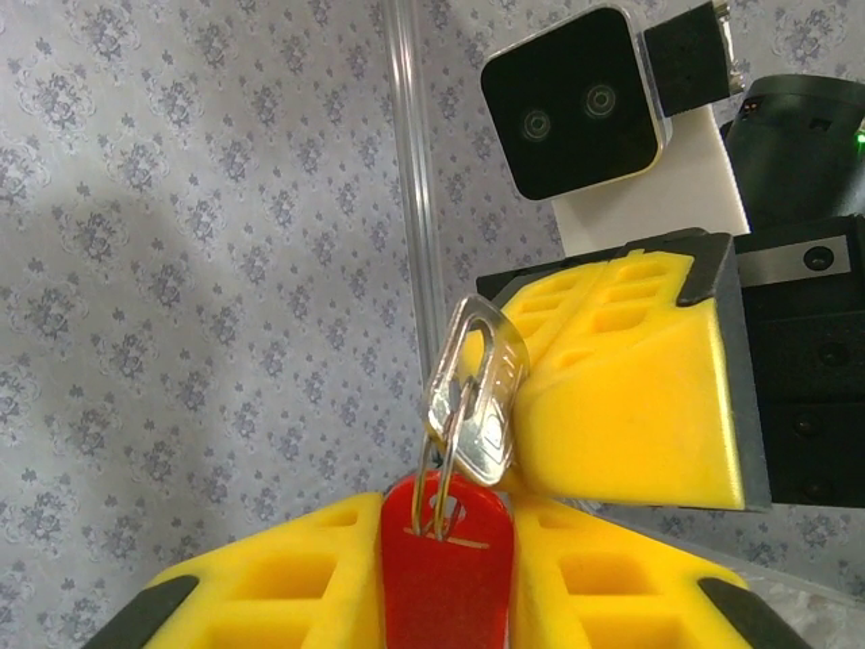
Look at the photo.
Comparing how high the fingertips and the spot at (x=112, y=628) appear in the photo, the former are higher.
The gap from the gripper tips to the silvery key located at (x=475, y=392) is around 3.4 cm.
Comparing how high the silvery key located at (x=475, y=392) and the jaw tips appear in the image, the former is higher.
